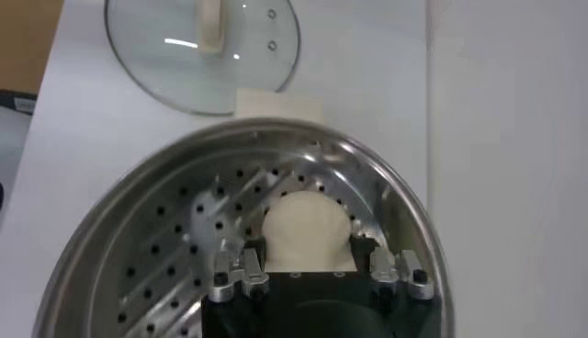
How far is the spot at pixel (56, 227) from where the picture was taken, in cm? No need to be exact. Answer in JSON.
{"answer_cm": 37}
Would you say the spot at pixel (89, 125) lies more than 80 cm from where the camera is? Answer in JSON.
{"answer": false}
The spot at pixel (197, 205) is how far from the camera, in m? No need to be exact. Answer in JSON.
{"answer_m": 0.28}
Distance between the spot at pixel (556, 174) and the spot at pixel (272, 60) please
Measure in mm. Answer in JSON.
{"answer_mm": 607}
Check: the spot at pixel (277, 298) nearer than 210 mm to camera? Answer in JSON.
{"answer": true}
